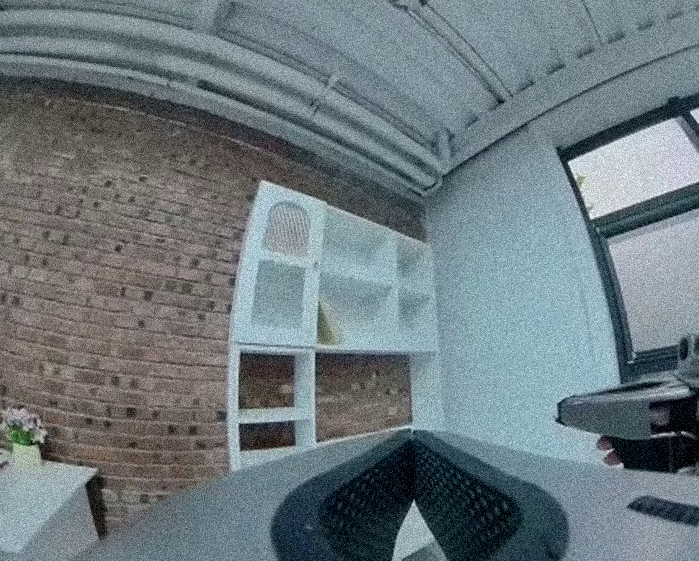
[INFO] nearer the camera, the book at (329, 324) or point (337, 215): The book at (329, 324)
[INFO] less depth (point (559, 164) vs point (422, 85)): Point (559, 164)
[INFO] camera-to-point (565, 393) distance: 80 centimetres
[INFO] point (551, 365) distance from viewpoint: 90 centimetres
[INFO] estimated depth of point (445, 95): 142 centimetres
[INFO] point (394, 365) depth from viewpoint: 144 centimetres
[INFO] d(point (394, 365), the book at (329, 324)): 65 centimetres
